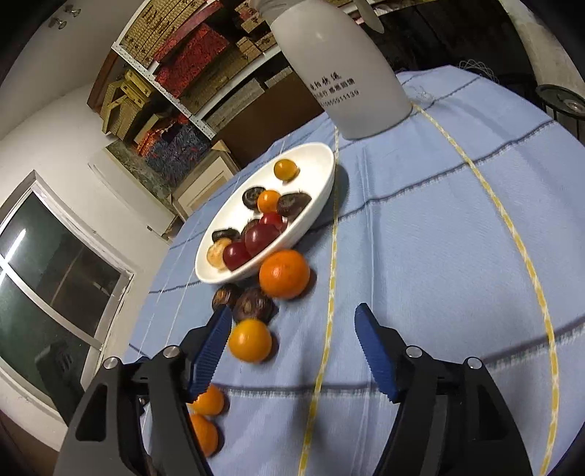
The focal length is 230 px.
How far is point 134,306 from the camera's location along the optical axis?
1.15 m

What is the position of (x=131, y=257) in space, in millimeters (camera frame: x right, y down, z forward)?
(-1071, 52, 1205)

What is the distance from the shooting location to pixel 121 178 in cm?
119.6

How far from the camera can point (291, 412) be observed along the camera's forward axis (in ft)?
0.43

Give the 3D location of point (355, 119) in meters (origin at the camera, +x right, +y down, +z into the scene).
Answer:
(0.092, -0.193, 0.285)

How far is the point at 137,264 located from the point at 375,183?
4.981 feet

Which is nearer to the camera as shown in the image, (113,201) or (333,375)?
(333,375)

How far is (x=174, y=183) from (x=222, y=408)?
1.70 m

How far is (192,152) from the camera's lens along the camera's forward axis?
130.3 cm

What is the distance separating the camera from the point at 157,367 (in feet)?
0.20

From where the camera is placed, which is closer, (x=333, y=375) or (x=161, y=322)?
(x=333, y=375)

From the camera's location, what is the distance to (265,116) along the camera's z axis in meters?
1.01

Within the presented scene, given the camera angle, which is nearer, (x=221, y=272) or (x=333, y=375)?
(x=333, y=375)

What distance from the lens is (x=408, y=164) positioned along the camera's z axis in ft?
0.68

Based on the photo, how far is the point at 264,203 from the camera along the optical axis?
29.3 cm

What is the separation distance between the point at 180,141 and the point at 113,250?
0.85m

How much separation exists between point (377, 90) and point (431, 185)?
0.18 meters
